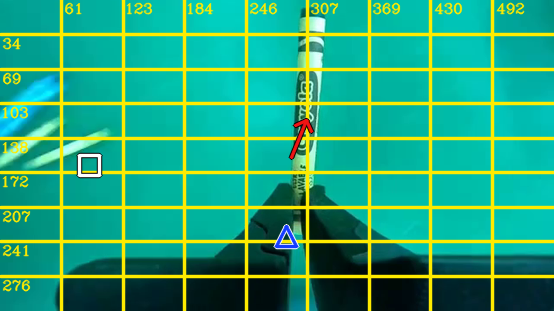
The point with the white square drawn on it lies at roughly 24.3 centimetres from the camera.
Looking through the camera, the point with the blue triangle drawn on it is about 6.8 centimetres away.
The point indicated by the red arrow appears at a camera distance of 9.4 centimetres.
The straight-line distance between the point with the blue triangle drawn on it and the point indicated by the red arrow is 4.2 centimetres.
